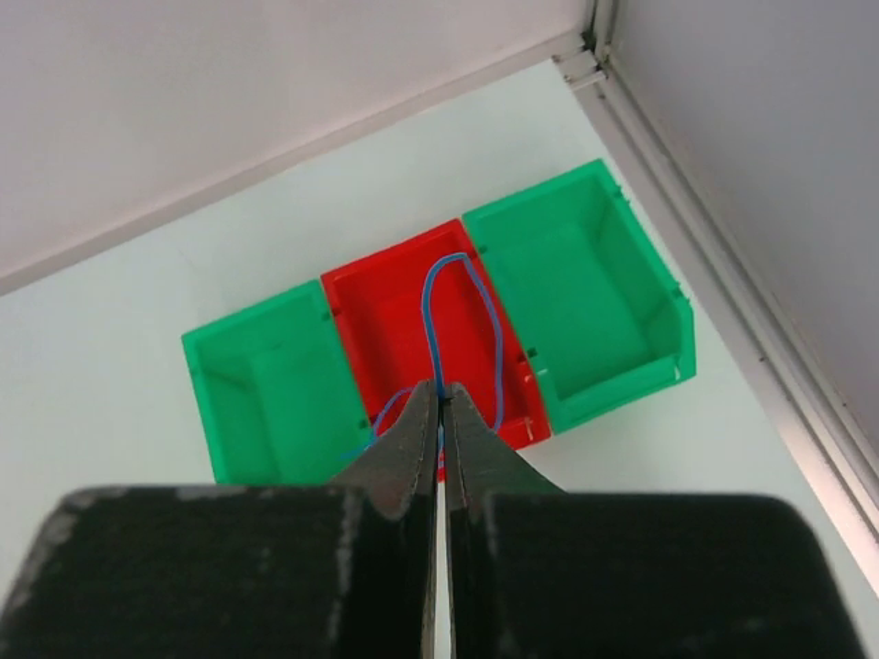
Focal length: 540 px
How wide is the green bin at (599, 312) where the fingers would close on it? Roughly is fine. About 118 millimeters.
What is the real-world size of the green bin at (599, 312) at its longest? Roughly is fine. About 181 millimeters.
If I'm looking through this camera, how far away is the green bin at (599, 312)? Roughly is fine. About 463 millimeters.
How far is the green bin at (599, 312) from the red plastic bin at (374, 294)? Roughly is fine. About 195 millimeters.
